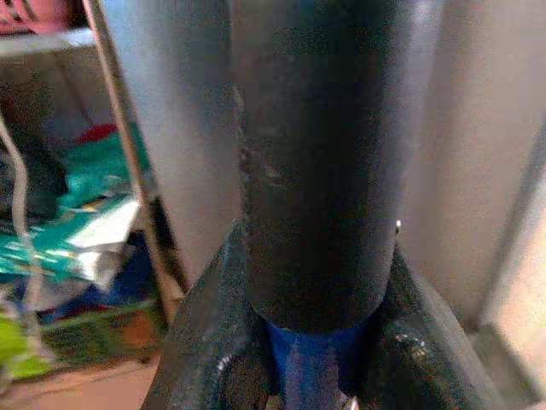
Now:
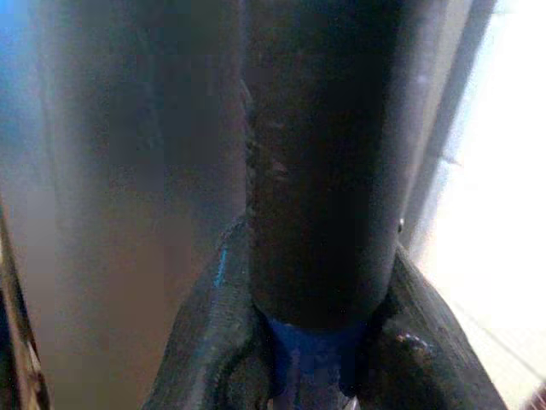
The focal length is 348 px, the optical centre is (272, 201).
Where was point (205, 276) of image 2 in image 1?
on the gripper
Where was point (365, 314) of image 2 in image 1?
on the gripper
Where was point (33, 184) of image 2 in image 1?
[166, 103]
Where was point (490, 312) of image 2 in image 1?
out of view
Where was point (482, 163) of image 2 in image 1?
out of view
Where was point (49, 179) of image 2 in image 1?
[177, 97]
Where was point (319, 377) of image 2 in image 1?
on the gripper
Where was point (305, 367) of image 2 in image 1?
on the gripper
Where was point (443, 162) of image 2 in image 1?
out of view
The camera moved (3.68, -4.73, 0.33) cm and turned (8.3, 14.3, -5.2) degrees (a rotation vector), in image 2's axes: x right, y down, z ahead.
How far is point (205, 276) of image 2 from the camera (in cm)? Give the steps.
In image 1: it moves with the camera, so can't triangulate
Estimated depth ≈ 6.9 cm
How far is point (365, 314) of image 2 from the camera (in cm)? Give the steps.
In image 1: it moves with the camera, so can't triangulate
Estimated depth ≈ 6.0 cm
